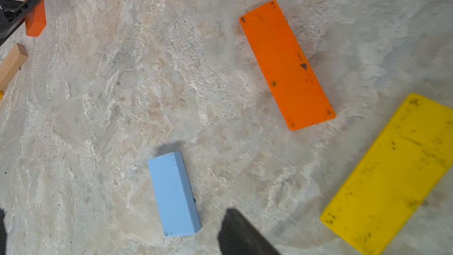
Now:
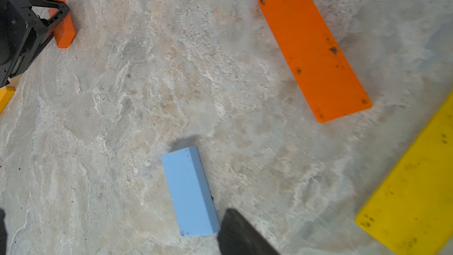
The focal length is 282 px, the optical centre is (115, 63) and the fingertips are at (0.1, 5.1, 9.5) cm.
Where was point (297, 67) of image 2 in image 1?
[272, 79]
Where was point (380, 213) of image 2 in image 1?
[341, 211]
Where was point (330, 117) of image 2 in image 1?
[300, 126]
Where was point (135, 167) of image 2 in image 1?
[122, 171]
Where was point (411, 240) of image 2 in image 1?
[366, 235]
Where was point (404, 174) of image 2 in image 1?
[361, 176]
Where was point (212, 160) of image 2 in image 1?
[194, 164]
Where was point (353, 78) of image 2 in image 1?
[320, 91]
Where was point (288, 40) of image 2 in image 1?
[265, 55]
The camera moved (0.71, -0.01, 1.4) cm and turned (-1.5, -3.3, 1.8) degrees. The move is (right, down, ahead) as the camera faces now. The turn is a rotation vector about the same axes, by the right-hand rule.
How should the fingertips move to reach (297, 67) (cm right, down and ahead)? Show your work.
In image 1: (272, 79)
Lens distortion: small
Without the rotation = (272, 79) rotated by (1.5, 3.3, -1.8) degrees = (294, 67)
Disparity in x = 294 - 297 = -3 px, too small to triangulate
Depth by eye ~ 19.1 cm
Right of the camera = (x - centre x) * depth / focal length = (297 - 115) * 19.1 / 282 = 12.3 cm
Down from the camera = (y - centre y) * depth / focal length = (67 - 63) * 19.1 / 282 = 0.3 cm
Offset = (right, down, depth) - fingertips = (12.3, 0.3, 19.1) - (0.1, 5.1, 9.5) = (12.2, -4.8, 9.6) cm
Between the fingers? no
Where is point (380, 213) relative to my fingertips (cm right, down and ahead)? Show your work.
In image 1: (341, 211)
Lens distortion: small
Without the rotation = (341, 211) rotated by (1.5, 3.3, -1.8) degrees = (370, 201)
Disparity in y = 201 - 213 = -12 px
Pixels from centre = 201 - 63 = 138 px
Depth = (focal length * move down - pixels from centre * move ahead) / disparity = (282 * (-0.01) - 138 * 1.4) / (-12) = (-2.82 - 193.2) / (-12) = -196.02 / (-12) = 16.3 cm
Right of the camera ~ 15.4 cm
Down from the camera ~ 8.1 cm
Offset = (right, down, depth) - fingertips = (15.4, 8.1, 16.3) - (0.1, 5.1, 9.5) = (15.3, 3.0, 6.8) cm
Between the fingers? no
